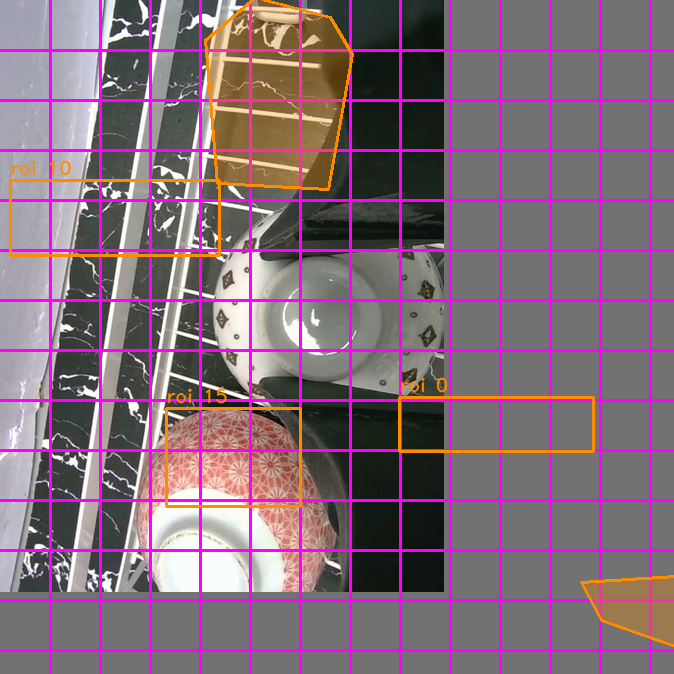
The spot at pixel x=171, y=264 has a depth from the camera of eleven inches.
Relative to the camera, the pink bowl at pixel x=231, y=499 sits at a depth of seven inches.
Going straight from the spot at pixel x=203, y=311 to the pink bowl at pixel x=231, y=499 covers five inches.
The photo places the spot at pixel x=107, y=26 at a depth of eleven inches.
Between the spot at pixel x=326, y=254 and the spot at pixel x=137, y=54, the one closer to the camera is the spot at pixel x=326, y=254.
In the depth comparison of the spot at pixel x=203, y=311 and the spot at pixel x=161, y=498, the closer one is the spot at pixel x=161, y=498.
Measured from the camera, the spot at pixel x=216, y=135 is ten inches away.
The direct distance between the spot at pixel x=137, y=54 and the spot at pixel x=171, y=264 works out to six inches.
